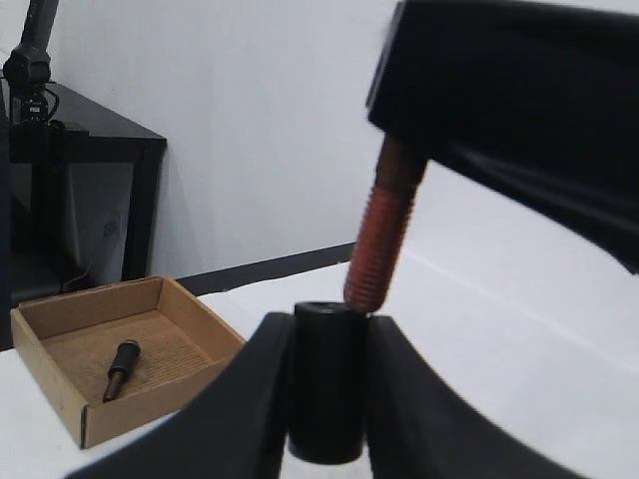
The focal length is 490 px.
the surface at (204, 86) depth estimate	1.26 meters
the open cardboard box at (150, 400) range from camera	0.40 meters
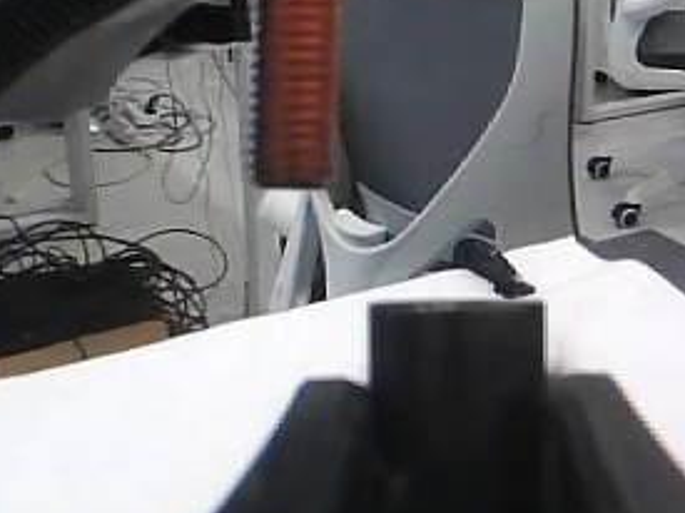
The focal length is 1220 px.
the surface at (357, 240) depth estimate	1.22 meters
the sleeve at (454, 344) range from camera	0.11 meters
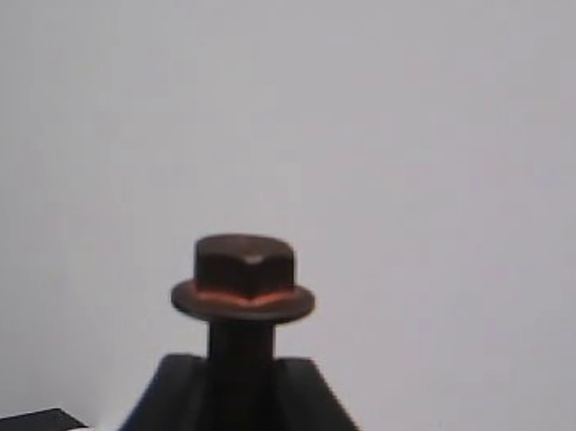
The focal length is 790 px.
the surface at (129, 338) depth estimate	0.91 meters
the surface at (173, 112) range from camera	0.89 meters
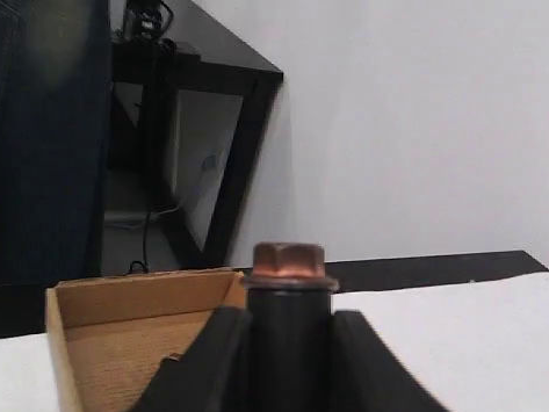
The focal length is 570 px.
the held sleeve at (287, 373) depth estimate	0.11 meters
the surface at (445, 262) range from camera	0.66 meters
